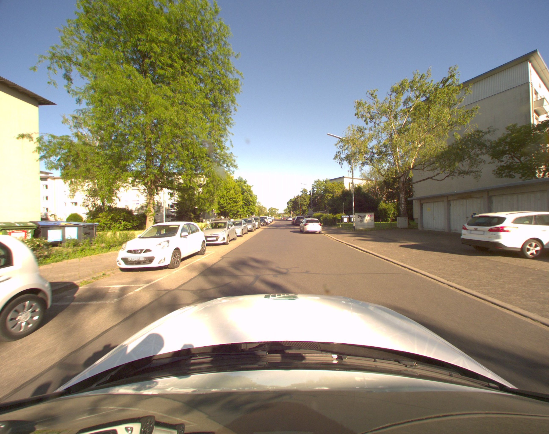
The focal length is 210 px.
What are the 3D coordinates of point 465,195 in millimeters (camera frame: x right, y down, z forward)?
(12035, -1274, 13225)

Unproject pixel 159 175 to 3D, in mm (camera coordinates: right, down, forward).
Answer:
(-9859, -3260, 16979)

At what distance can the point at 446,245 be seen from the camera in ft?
30.8

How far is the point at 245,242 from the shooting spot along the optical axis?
513 inches

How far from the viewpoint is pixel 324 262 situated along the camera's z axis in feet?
22.8

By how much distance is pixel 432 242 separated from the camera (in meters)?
10.2

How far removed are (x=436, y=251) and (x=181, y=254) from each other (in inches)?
385

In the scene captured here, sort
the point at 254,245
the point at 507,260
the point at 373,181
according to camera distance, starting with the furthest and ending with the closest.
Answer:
the point at 373,181, the point at 254,245, the point at 507,260

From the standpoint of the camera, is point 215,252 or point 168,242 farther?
point 215,252

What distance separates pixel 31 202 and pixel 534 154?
133 feet

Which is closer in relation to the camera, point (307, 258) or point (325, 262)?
point (325, 262)

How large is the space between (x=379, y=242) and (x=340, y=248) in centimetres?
334

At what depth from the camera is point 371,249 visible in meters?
9.53

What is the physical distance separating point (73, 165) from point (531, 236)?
102ft

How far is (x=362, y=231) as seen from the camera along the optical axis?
687 inches

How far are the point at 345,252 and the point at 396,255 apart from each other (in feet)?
6.28

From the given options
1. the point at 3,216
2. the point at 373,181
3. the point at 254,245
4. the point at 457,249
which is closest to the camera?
the point at 457,249

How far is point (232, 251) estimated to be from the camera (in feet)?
32.0

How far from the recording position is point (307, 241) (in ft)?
42.0

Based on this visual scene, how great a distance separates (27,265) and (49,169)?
2444cm

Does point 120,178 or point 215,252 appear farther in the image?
point 120,178

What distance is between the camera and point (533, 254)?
256 inches

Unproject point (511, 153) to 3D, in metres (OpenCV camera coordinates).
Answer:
(18.98, -4.99, 16.70)
